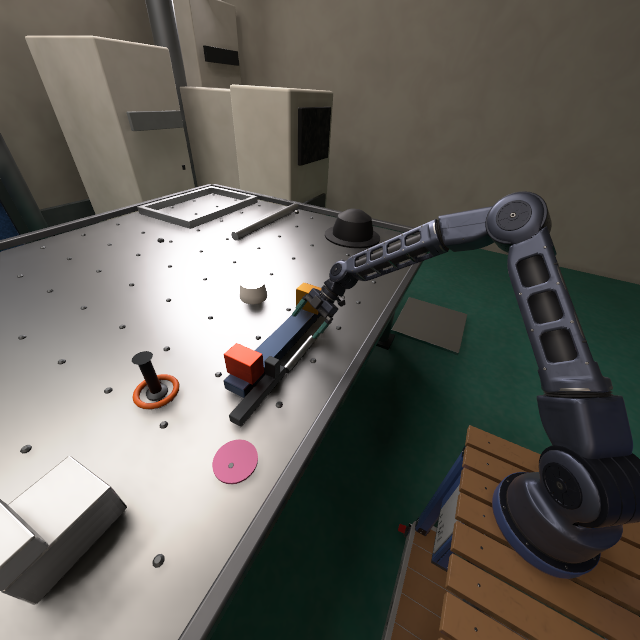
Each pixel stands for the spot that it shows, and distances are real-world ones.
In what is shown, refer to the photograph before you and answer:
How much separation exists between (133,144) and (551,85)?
4191 millimetres

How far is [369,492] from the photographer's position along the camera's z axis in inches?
59.96

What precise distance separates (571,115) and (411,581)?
4242 millimetres

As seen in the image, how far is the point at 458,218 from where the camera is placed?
29.05 inches

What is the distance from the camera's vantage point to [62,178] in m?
3.637

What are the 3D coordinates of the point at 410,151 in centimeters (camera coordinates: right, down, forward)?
(117.0, -217.9, 387.4)

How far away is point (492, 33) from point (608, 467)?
418.4cm

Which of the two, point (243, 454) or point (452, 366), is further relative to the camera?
point (452, 366)

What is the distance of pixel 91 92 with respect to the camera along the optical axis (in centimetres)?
270.5

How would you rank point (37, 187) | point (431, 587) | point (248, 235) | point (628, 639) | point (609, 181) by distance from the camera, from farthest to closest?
point (37, 187) → point (609, 181) → point (248, 235) → point (431, 587) → point (628, 639)

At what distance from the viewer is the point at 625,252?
11.190 feet

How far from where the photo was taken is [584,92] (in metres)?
2.928

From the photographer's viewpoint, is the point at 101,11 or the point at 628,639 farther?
the point at 101,11

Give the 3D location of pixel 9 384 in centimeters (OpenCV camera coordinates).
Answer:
(-92.9, 19.3, 89.6)

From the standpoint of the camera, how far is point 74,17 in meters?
3.278

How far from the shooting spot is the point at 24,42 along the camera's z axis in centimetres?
301.5

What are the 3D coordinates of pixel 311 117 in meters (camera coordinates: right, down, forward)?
(-0.074, -1.756, 2.598)

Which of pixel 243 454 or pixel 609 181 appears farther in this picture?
pixel 609 181

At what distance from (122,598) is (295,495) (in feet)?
3.435

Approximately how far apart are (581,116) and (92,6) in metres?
5.422

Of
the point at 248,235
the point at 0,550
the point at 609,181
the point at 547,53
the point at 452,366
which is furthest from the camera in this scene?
the point at 609,181

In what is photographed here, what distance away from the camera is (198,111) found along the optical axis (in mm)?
3369

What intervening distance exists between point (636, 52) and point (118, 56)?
4.560 metres
